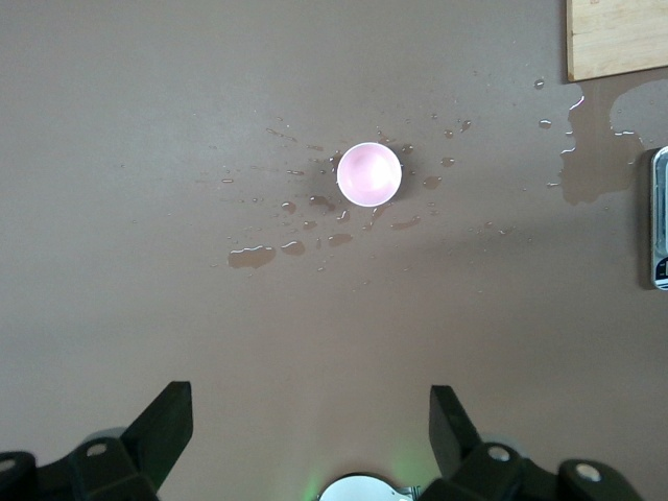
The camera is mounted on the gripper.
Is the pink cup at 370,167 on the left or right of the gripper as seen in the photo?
From the hand's current position, the pink cup at 370,167 is to the right.
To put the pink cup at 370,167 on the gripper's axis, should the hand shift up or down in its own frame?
To aim directly at the pink cup at 370,167, the end effector must shift, in its own frame, up.
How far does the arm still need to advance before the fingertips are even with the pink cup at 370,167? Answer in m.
The approach-axis offset between the TCP and the pink cup at 370,167 is 0.351m.
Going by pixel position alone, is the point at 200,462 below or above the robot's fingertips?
The point at 200,462 appears below the robot's fingertips in the picture.
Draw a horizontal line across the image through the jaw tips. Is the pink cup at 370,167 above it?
Yes.
